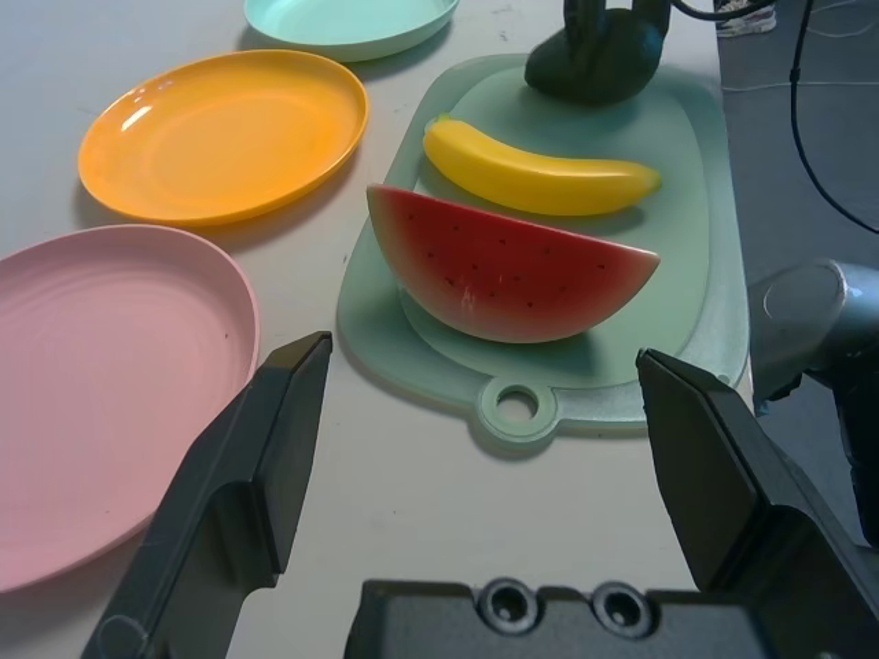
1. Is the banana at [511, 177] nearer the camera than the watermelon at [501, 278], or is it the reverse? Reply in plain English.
That would be the watermelon.
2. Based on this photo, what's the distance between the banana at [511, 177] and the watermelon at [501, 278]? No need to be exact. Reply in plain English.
Just about 3 inches.
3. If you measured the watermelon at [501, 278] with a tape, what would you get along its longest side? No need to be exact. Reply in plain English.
It's about 4 inches long.
